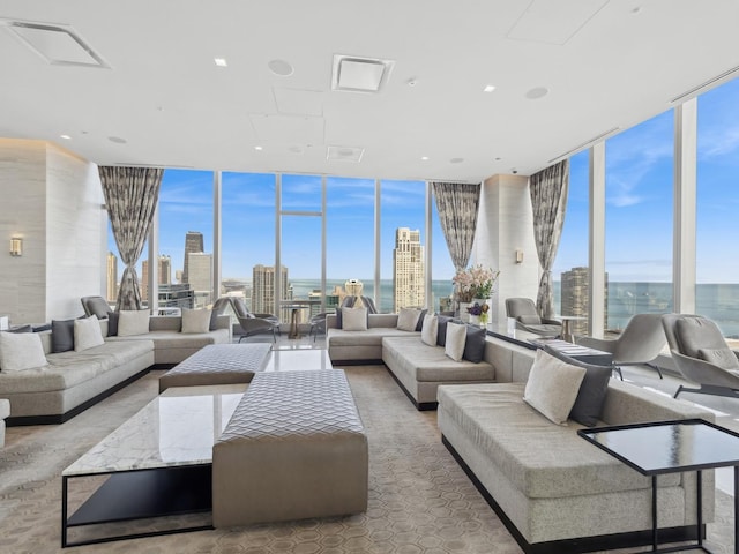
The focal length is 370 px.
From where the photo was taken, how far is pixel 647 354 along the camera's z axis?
416cm

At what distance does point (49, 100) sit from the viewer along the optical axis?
421 centimetres

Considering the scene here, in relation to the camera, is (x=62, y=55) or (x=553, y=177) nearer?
(x=62, y=55)

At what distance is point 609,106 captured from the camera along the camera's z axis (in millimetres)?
4285

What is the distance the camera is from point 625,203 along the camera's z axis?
571cm

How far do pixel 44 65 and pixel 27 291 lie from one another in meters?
3.77

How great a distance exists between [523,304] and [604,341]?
2.27 meters

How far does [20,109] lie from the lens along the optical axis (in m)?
4.42

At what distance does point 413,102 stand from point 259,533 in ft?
13.9

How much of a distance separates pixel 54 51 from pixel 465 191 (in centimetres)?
691

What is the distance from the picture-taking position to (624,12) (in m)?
2.75

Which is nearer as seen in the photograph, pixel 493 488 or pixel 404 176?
pixel 493 488

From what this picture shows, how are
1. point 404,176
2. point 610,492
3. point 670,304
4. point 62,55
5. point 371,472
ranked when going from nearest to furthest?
point 610,492, point 371,472, point 62,55, point 670,304, point 404,176

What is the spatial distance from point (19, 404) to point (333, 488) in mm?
3058

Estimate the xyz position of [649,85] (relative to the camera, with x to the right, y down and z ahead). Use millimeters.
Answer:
(2906, -1984, 3807)

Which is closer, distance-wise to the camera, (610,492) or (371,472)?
(610,492)

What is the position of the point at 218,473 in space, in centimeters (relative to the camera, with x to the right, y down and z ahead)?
(-76, 99, 184)

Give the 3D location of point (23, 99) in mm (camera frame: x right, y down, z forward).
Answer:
(-3941, -2020, 4180)

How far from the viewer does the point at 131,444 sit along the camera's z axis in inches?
81.7

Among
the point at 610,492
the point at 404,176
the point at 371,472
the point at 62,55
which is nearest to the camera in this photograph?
the point at 610,492

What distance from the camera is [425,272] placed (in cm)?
846

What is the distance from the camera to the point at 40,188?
5.68m

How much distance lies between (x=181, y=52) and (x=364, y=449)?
364 centimetres
